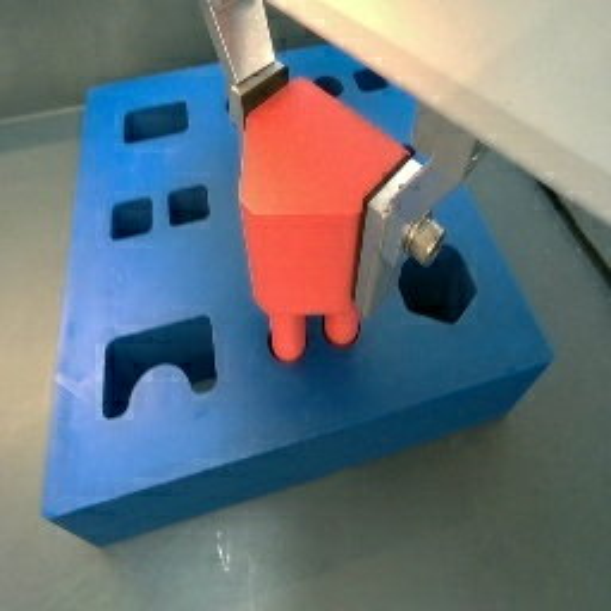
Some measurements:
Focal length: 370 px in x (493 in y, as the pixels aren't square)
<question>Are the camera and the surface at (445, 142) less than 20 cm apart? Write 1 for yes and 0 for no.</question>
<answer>1</answer>
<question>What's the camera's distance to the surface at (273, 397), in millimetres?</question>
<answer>168 mm or so.</answer>
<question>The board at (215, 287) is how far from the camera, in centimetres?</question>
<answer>Close to 19.5 cm.</answer>
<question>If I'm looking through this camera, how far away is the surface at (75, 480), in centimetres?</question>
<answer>15.3 cm from the camera.</answer>
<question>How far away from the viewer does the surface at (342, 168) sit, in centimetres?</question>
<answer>12.1 cm or so.</answer>
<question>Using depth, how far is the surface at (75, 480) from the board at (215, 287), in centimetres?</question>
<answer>It's about 8.9 cm.</answer>
